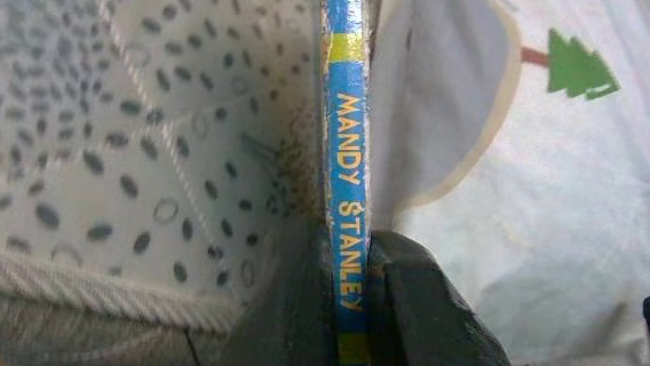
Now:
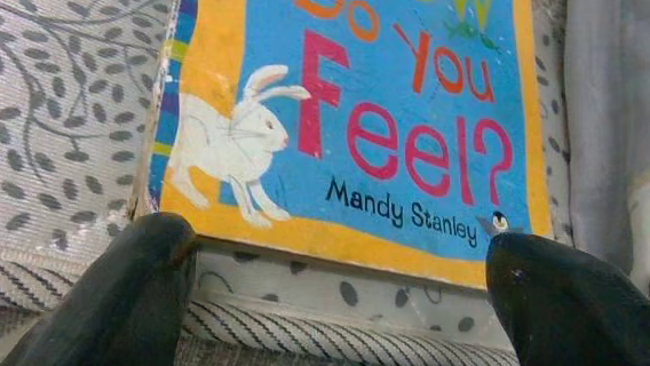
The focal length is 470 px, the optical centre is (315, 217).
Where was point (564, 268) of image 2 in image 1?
on the gripper
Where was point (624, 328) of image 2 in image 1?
on the gripper
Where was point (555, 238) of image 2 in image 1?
hidden
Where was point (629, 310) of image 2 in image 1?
on the gripper
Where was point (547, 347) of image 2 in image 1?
on the gripper
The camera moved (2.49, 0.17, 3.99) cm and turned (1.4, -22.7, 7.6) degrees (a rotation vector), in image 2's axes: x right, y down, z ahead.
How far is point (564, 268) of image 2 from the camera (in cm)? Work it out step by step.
Match in image 1: it moves with the camera, so can't triangulate
Depth by eye ≈ 7.7 cm
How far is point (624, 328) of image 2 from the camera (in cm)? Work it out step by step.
Match in image 1: it moves with the camera, so can't triangulate
Depth by eye ≈ 6.4 cm
